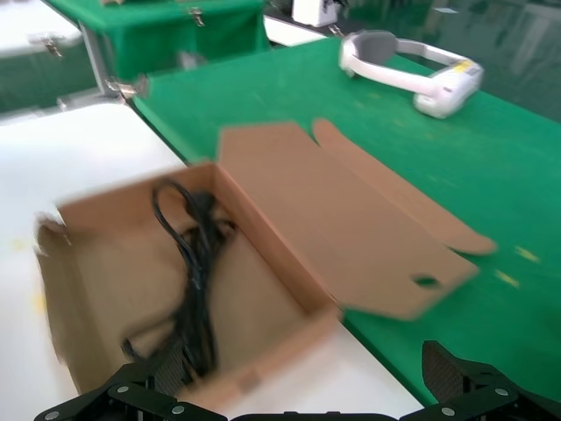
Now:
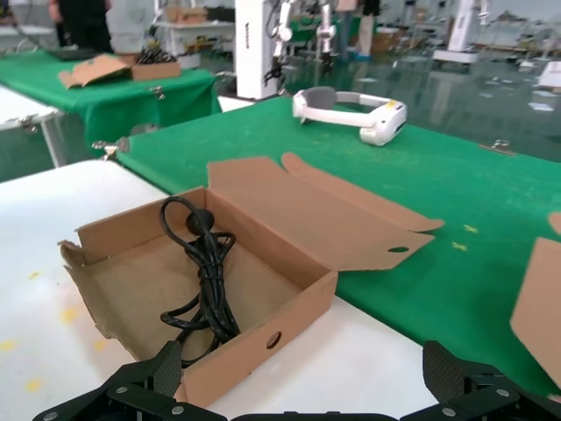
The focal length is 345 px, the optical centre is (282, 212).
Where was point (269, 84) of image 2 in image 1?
[329, 11]
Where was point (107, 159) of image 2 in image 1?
[125, 103]
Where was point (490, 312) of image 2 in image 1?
[529, 386]
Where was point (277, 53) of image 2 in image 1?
out of view
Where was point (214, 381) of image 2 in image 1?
out of view
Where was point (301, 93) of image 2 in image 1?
[354, 40]
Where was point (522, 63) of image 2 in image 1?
out of view
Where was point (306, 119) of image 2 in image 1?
[354, 74]
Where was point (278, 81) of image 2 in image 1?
[340, 7]
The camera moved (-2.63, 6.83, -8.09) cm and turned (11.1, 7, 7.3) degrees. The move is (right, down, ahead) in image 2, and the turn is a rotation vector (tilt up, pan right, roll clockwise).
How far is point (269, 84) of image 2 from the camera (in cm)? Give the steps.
Match in image 1: (329, 11)
Lens distortion: small
Corrected for the turn = (329, 11) rotated by (-11.1, -7, -7.3) degrees = (265, 92)
Shift in y = 92 - 84 = 8 px, too small to triangulate
Depth ≈ 267.2 cm
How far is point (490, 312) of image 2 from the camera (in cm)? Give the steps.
Match in image 1: (529, 386)
Lens distortion: small
Corrected for the turn = (529, 386) rotated by (-11.1, -7, -7.3) degrees = (517, 427)
Shift in y = 427 - 312 = 115 px
Pixels from centre = 427 - 212 = 215 px
Depth = (focal length * move down - pixels from centre * move ahead) / shift = (345 * 6.83 - 215 * (-8.09)) / 115 = (2356.35 - (-1739.35)) / 115 = 4095.7 / 115 = 35.6 cm
